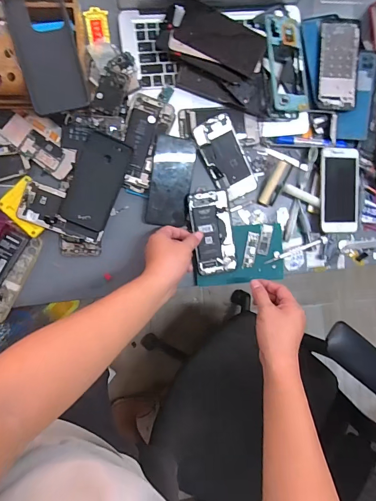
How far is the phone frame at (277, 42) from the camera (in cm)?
60.6
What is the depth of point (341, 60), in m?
0.62
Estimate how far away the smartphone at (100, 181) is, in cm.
58.2
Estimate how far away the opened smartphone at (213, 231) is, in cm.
60.7
